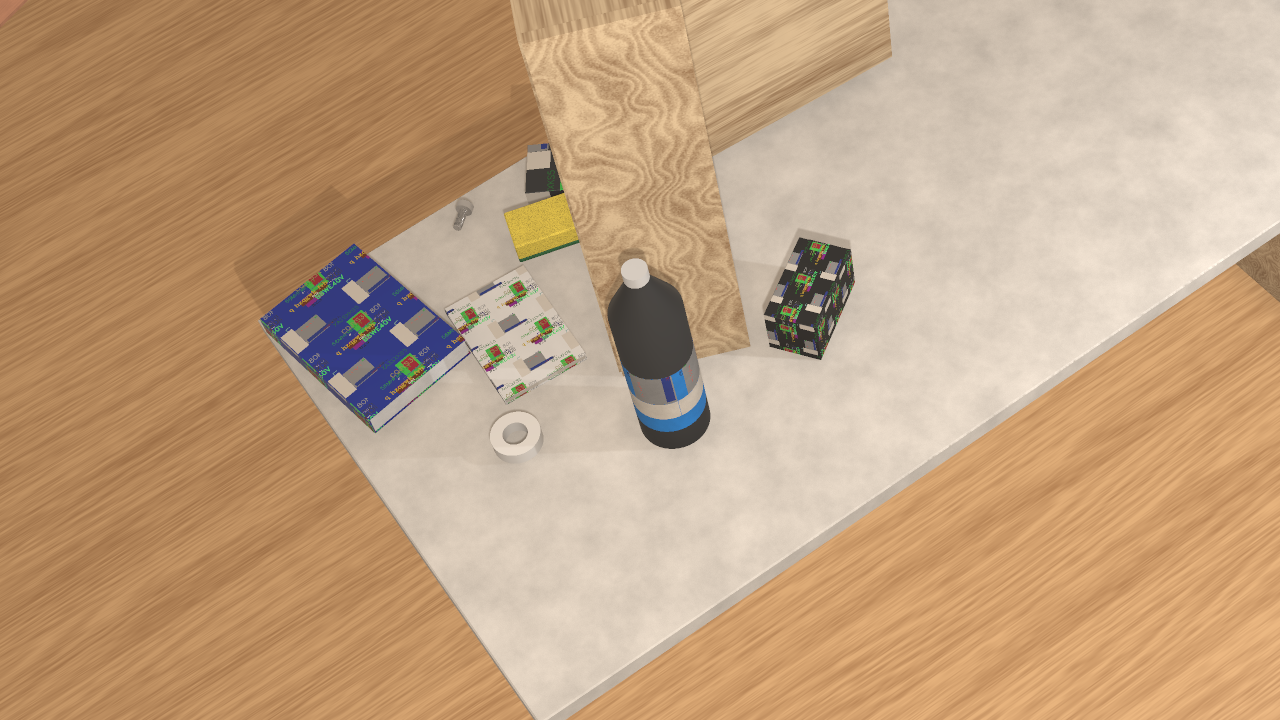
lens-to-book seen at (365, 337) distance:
2.56 m.
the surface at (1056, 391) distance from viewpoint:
3.11 m.
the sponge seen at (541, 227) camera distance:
2.61 m.
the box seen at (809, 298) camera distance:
2.43 m.
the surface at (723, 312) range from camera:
2.43 m.
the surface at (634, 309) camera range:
2.22 m.
